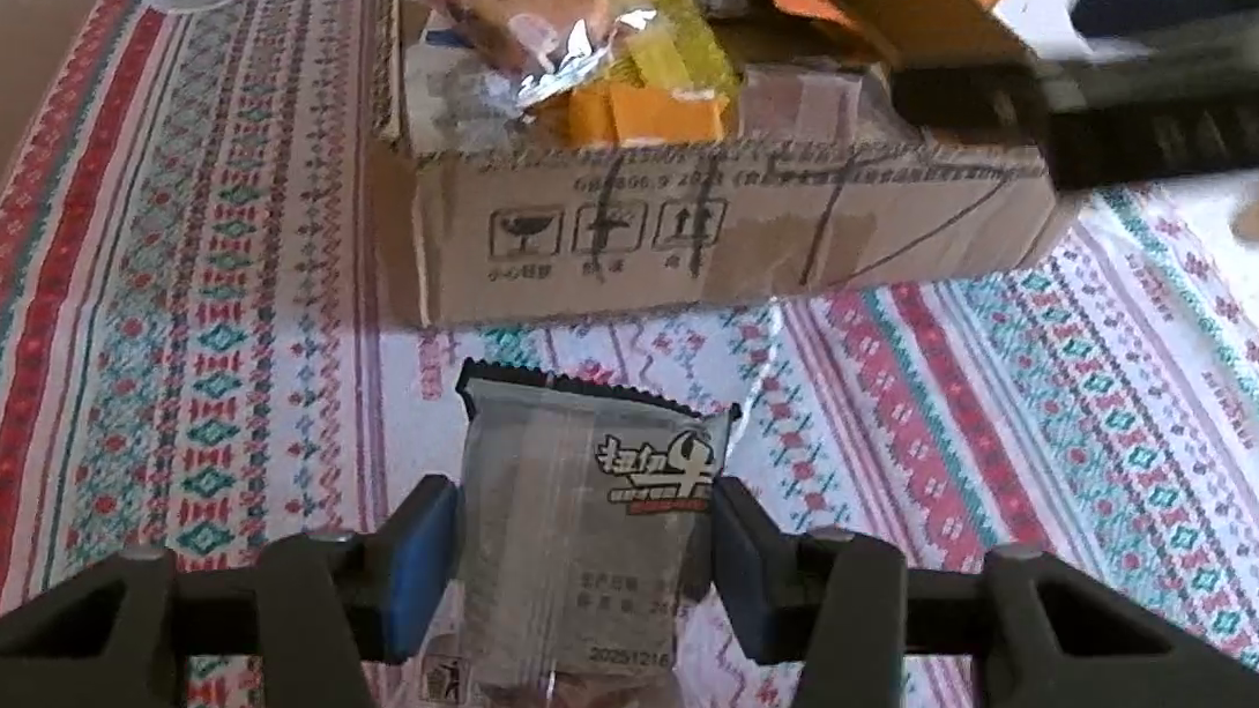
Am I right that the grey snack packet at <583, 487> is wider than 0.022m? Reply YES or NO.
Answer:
YES.
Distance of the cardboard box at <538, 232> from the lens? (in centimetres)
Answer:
24.1cm.
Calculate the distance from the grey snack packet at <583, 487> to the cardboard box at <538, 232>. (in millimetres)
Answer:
116mm.
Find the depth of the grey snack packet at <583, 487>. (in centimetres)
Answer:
13.6cm.
